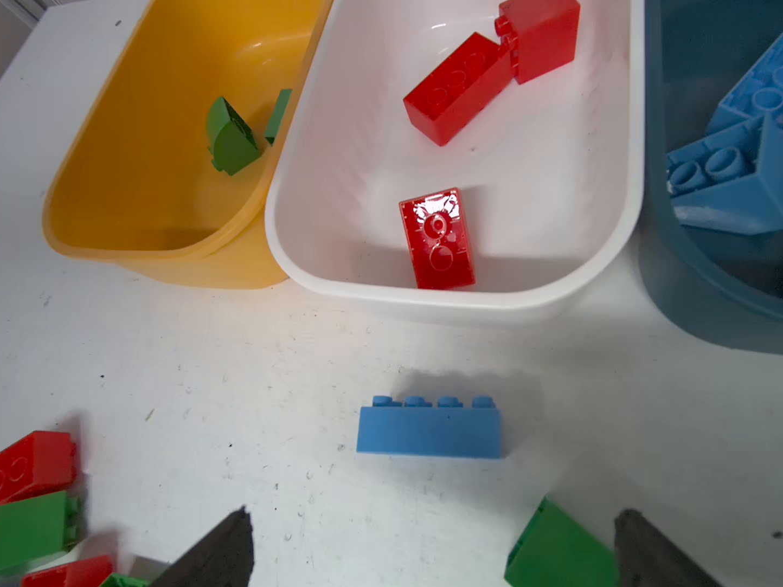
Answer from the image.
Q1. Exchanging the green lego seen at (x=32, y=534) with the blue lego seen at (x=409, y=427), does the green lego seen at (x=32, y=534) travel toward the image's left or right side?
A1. right

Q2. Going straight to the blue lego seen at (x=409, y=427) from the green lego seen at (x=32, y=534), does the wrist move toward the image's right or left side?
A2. right

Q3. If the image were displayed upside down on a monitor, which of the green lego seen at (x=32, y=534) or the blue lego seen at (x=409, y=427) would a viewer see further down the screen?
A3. the blue lego

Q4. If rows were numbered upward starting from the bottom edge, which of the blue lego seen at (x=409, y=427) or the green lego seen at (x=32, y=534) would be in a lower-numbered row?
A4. the green lego

